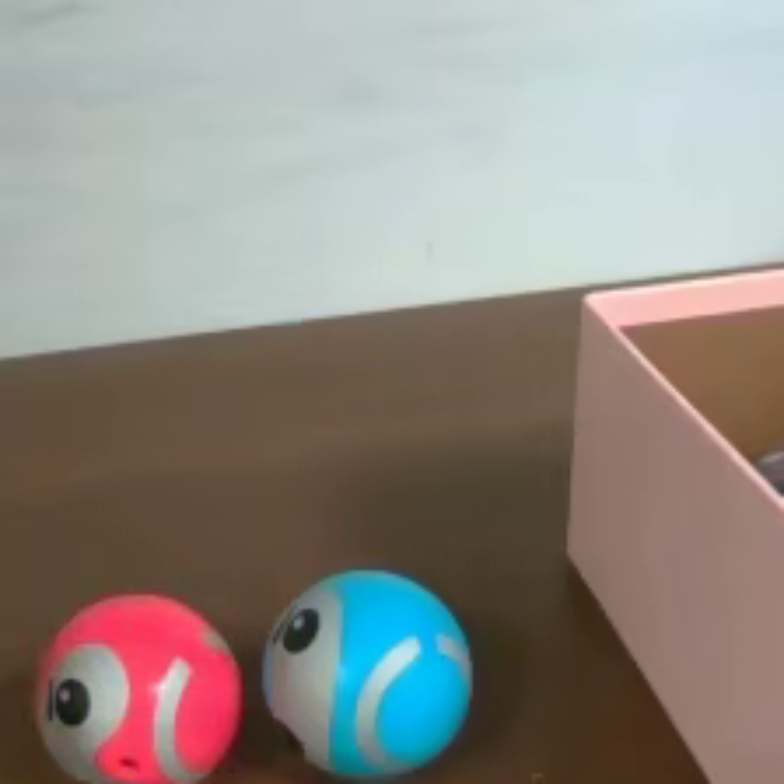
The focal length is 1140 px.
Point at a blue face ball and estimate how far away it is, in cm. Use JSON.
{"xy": [365, 659], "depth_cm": 30.1}
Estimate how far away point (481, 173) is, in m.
0.599
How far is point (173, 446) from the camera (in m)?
0.519
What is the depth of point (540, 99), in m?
0.583
